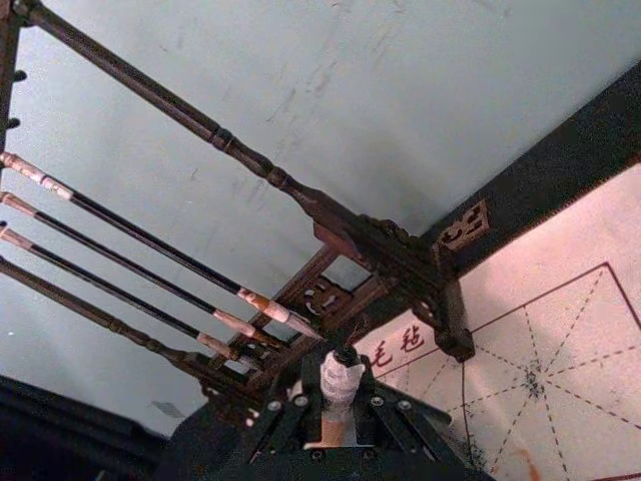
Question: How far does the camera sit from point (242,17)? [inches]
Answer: 11.6

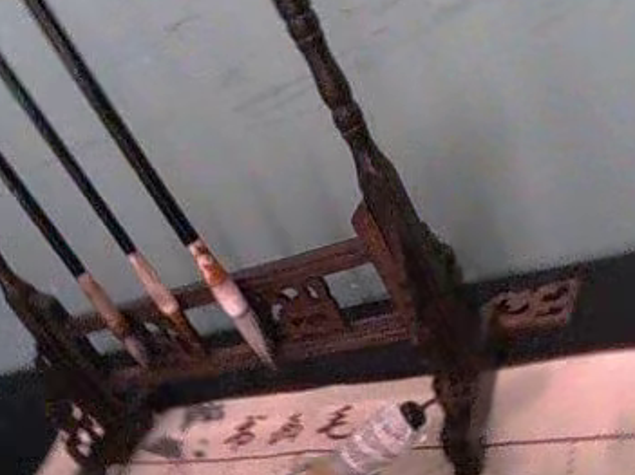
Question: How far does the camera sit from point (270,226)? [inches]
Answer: 19.7

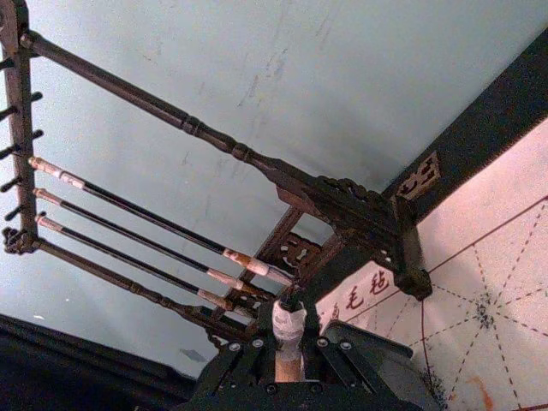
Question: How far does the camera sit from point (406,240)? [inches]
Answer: 10.4

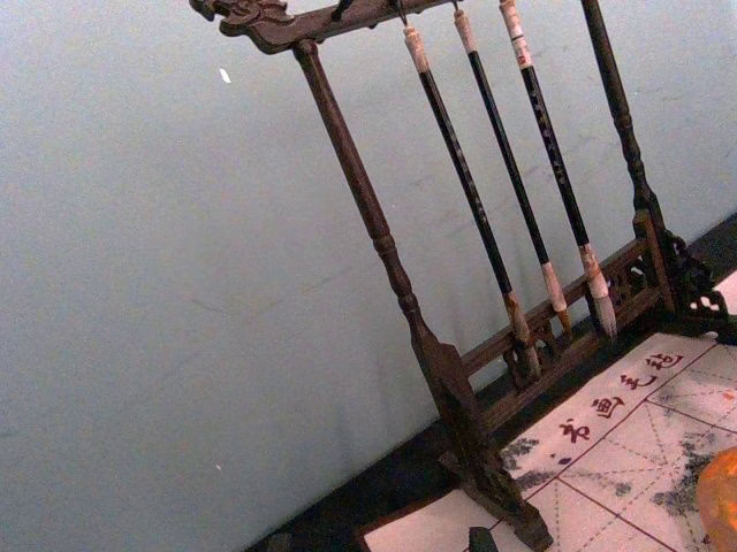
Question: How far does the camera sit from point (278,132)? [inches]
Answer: 13.6

